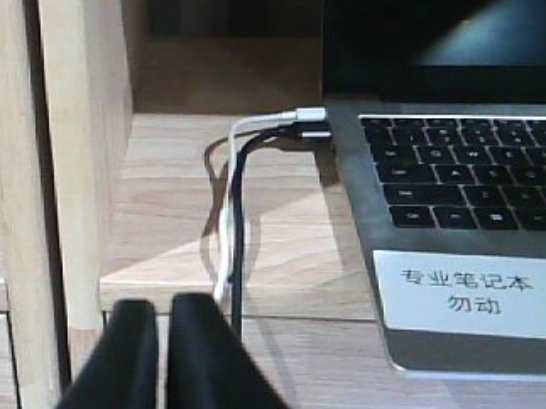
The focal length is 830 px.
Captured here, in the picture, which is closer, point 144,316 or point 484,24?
point 144,316

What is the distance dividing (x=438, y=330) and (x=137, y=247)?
0.140m

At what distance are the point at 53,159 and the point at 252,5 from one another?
0.388 meters

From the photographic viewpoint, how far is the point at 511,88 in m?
0.519

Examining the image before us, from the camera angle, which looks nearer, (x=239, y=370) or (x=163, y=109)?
(x=239, y=370)

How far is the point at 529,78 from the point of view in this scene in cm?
51.9

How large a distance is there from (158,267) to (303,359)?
79 millimetres

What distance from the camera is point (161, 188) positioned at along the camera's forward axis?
0.439m

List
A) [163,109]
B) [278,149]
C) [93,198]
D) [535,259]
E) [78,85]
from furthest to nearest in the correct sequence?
[163,109], [278,149], [535,259], [93,198], [78,85]

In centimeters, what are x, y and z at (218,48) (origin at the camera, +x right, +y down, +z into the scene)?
(-3.9, -11.4, 60.5)

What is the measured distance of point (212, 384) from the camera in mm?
92

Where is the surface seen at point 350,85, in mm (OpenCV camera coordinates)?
(47, -72, 511)

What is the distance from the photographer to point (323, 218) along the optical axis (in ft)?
1.391

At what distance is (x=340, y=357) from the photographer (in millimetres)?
396

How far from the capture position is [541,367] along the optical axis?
33.4 centimetres

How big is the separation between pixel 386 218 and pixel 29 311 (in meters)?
0.171

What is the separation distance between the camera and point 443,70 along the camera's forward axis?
51.3 centimetres

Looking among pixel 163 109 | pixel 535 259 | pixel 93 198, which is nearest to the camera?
pixel 93 198

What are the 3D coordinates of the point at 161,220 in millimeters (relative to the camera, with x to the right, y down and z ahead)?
(-55, 8, 415)

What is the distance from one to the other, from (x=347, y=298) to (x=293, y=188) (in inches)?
3.37

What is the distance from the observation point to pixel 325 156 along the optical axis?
18.74 inches

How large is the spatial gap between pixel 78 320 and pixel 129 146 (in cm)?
12.6

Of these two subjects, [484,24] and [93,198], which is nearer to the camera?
[93,198]
